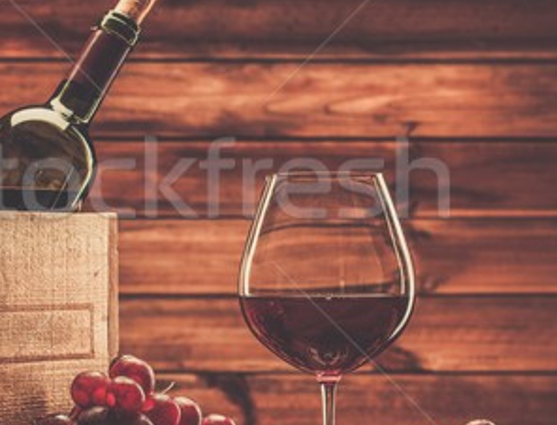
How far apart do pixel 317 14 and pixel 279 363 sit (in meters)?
0.58

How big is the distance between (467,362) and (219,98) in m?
0.59

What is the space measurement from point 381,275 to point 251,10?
114 centimetres

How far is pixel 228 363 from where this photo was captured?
2059 millimetres

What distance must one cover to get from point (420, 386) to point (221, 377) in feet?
1.07

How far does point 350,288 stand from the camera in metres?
0.99

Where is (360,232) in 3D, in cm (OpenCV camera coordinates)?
(6, 2, 99)

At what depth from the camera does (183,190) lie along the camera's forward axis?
204 cm

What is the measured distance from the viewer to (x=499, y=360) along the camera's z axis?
209 cm

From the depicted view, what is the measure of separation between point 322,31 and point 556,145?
0.43 m

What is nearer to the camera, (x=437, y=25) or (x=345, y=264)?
(x=345, y=264)

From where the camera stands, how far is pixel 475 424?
1.04 meters

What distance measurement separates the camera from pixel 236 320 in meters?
2.06

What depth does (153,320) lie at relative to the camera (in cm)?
205

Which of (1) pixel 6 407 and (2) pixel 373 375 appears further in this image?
(2) pixel 373 375

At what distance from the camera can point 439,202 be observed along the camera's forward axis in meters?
2.08

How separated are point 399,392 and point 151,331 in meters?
0.42

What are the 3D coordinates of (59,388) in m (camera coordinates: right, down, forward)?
(-0.21, 0.17, 1.17)

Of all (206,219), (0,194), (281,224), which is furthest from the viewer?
(206,219)

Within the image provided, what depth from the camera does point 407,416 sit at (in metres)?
2.08

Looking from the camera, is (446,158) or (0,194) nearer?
(0,194)

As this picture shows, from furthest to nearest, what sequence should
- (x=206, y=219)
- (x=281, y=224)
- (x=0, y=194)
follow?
(x=206, y=219) > (x=0, y=194) > (x=281, y=224)

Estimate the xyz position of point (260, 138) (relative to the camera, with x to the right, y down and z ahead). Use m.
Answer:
(-0.03, -0.12, 2.06)
